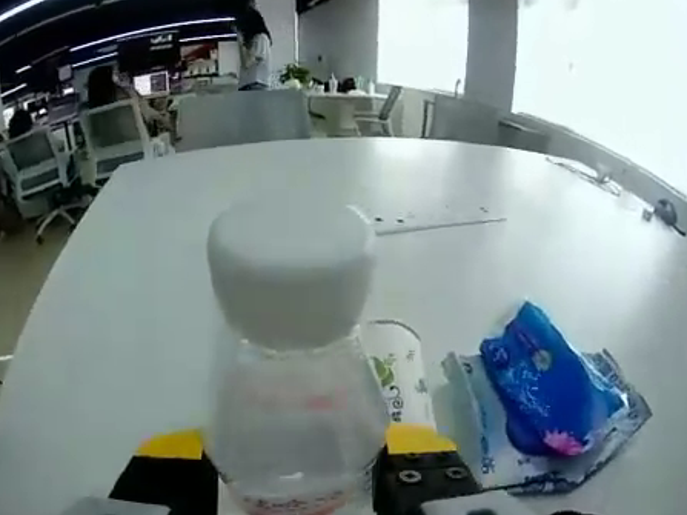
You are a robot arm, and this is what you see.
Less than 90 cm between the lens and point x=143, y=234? Yes
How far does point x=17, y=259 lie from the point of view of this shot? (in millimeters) 1565 mm, roughly.
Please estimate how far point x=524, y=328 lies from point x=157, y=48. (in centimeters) They're about 342.4 cm apart.
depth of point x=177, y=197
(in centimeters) Estimated at 52.0 cm.
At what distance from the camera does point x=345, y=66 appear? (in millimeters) It's about 4827 mm away.
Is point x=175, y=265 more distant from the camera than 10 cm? Yes
